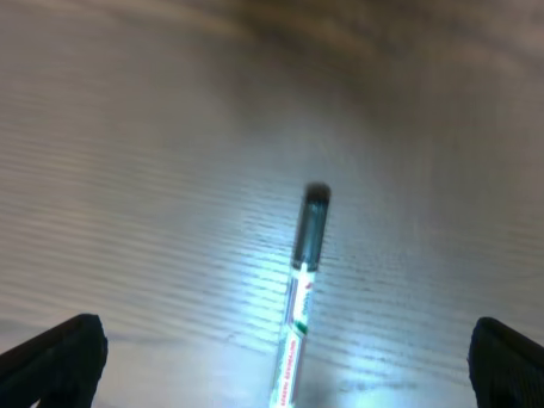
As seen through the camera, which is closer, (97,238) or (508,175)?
(508,175)

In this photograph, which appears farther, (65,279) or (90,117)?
(65,279)

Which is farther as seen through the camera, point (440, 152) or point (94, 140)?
point (94, 140)

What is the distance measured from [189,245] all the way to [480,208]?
15.8cm

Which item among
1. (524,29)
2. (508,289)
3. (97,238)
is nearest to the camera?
(524,29)

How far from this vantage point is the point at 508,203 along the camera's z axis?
0.20 meters

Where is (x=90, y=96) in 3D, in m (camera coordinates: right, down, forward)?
(-0.097, -0.058, 0.209)

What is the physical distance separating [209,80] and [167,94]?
2.4 cm

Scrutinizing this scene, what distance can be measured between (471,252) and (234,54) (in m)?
0.16

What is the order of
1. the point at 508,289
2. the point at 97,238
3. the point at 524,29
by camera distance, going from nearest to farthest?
1. the point at 524,29
2. the point at 508,289
3. the point at 97,238

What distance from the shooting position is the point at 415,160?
0.20 metres

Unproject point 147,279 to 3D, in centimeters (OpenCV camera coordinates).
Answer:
(-7.4, 4.5, 23.1)

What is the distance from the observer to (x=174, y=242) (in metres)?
0.22

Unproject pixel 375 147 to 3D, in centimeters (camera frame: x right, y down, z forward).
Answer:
(5.3, -2.9, 19.7)

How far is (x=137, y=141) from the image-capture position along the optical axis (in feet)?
0.69

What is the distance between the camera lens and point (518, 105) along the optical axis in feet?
0.60

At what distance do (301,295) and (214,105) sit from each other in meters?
0.11

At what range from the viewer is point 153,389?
24.8 cm

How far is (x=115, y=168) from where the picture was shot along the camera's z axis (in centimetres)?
21.7

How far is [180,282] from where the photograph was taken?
0.749 ft

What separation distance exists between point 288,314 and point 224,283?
41mm

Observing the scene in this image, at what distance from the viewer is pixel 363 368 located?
22.7cm

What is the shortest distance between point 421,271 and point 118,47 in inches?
7.85
